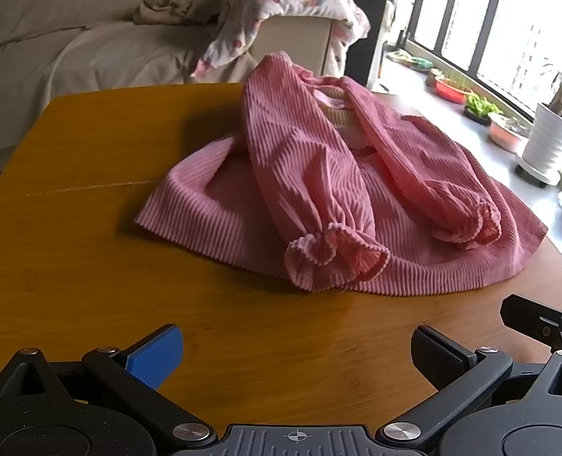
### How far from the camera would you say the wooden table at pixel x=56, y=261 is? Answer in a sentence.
The wooden table at pixel x=56, y=261 appears at a camera distance of 224 millimetres.

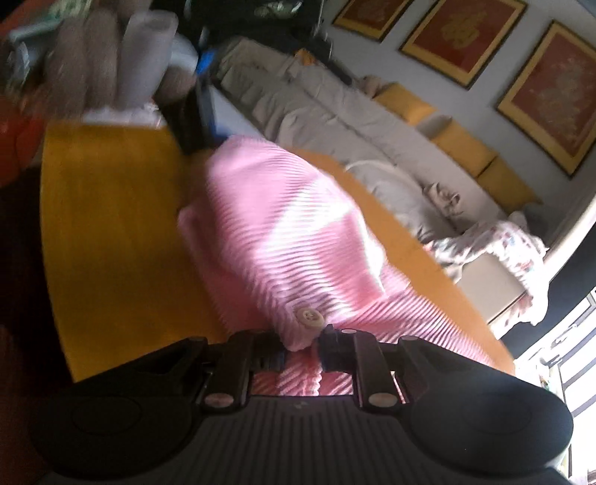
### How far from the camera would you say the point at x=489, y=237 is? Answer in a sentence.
The point at x=489, y=237 appears at a camera distance of 746 millimetres.

